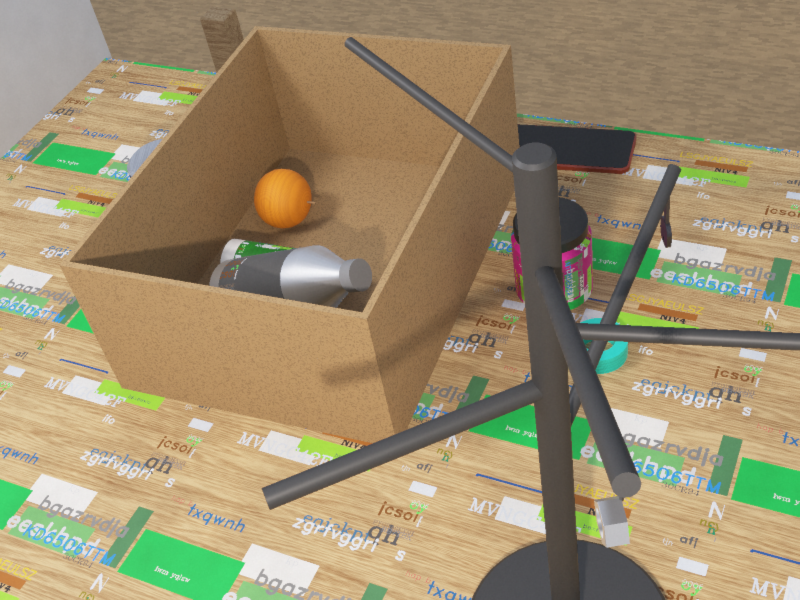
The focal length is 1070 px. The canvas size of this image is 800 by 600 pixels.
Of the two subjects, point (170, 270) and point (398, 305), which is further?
point (170, 270)

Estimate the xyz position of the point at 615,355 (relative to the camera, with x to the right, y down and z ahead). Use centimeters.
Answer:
(19.8, 5.1, 98.1)

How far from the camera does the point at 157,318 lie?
0.96 meters

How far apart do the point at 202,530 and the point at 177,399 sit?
16.0cm

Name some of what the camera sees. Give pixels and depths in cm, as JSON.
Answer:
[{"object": "nut", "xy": [611, 521], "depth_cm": 37.1}, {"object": "phone", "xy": [584, 147], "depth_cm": 122.2}]

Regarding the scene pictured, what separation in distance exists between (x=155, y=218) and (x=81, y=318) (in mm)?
165

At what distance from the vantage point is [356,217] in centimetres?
120.1

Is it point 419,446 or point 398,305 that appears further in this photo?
point 398,305

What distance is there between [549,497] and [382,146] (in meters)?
0.67

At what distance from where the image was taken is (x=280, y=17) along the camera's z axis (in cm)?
345.5

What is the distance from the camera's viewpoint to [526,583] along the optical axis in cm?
83.7

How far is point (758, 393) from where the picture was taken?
0.95m

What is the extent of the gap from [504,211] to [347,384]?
1.127ft

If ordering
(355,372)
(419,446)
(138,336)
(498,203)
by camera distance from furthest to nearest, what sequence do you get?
(498,203) > (138,336) > (355,372) > (419,446)

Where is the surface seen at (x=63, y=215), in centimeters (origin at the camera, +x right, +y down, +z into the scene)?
(-40.6, -10.2, 128.9)

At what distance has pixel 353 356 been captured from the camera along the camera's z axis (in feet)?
2.92

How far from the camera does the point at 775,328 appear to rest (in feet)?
3.29

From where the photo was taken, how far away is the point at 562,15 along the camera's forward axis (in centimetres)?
321.4
